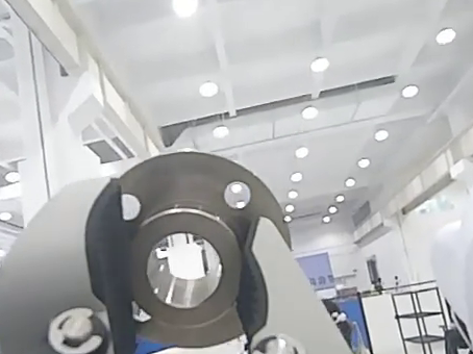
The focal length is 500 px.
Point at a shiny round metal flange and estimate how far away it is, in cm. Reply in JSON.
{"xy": [209, 198], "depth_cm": 13.1}
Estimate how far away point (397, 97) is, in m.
7.07
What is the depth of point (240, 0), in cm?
494.0
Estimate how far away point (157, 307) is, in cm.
13.1
